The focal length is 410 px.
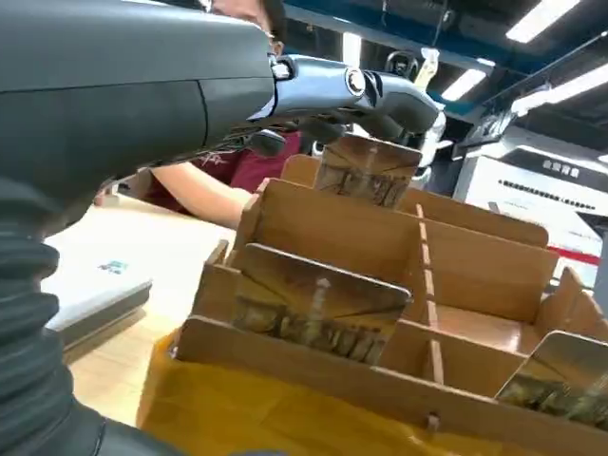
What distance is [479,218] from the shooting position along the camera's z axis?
0.860 feet

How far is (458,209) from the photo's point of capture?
263 mm

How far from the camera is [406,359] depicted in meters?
0.16

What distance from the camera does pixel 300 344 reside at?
0.469ft

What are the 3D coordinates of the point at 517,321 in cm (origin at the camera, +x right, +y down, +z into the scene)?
(13.6, 6.0, 25.4)

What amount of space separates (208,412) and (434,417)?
0.08m

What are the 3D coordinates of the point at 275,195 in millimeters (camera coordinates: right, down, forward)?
(-16, -19, 240)

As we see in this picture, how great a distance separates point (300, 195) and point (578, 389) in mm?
161

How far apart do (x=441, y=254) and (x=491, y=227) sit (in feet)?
0.14

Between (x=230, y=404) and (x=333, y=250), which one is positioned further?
(x=333, y=250)

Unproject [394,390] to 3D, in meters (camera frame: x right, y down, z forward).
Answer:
(0.031, 0.056, 0.139)

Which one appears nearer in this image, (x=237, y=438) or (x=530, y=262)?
(x=237, y=438)

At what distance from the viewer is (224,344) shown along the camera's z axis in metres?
0.14

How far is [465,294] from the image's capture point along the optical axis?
0.831 ft

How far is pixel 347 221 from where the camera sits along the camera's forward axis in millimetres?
243

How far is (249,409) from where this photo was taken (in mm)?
142

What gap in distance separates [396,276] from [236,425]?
13.8 centimetres

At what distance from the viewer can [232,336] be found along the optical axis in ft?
0.46

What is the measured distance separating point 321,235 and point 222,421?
126mm

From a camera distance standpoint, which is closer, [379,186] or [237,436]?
[237,436]

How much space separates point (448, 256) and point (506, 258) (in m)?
0.04
